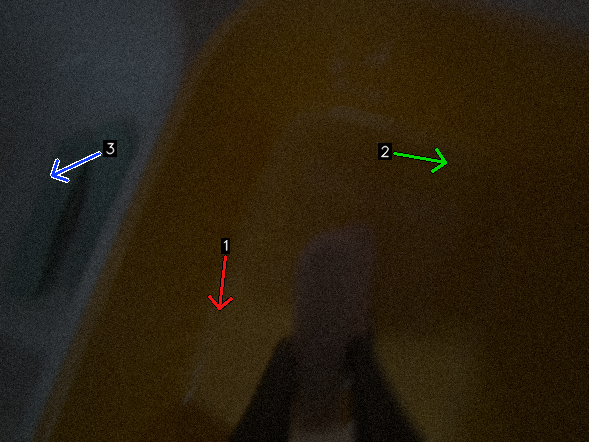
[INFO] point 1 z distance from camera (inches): 5.8
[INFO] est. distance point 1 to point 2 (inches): 5.9
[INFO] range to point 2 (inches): 5.2
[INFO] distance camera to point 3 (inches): 6.9
